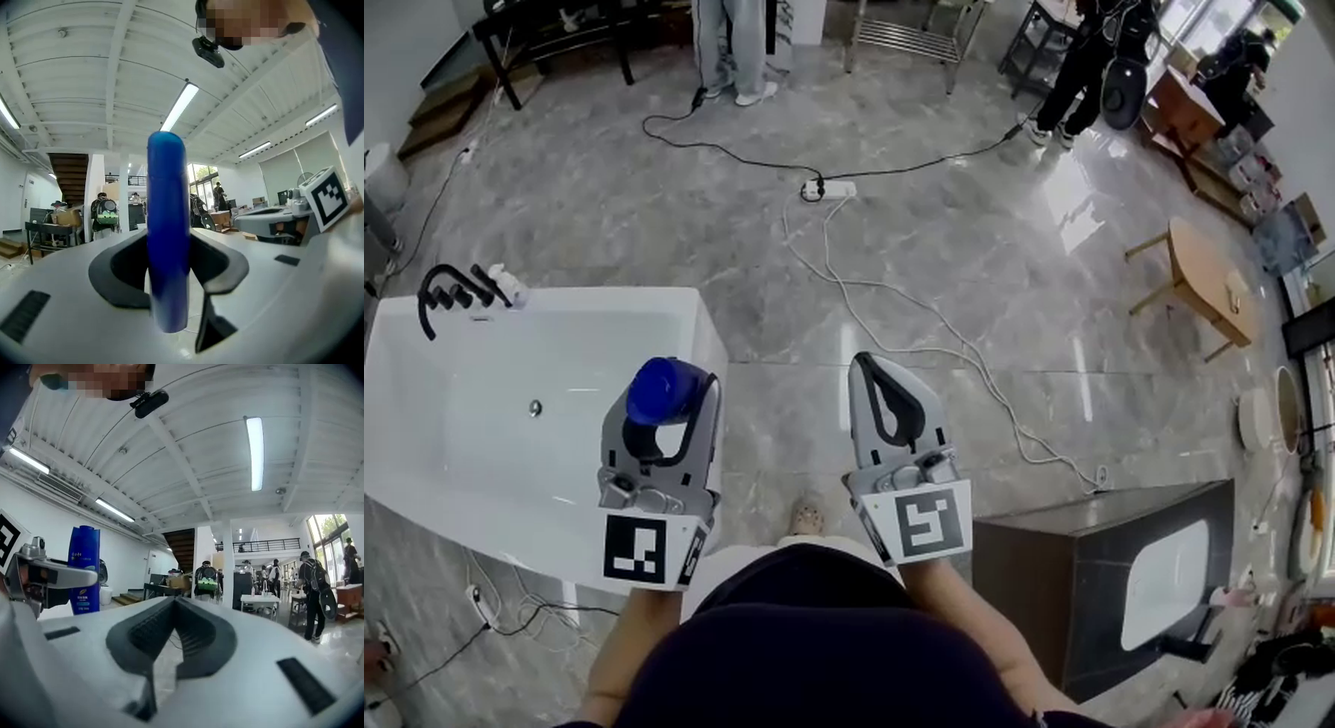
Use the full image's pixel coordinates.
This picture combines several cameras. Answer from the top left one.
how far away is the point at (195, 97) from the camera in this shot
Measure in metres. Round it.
1.52 metres
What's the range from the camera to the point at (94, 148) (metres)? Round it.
1.97 metres
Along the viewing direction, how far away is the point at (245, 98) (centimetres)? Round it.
156 centimetres
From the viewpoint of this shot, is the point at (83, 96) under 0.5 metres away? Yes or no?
no
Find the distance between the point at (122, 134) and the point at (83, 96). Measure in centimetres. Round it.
117 centimetres
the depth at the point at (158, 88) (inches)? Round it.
49 inches
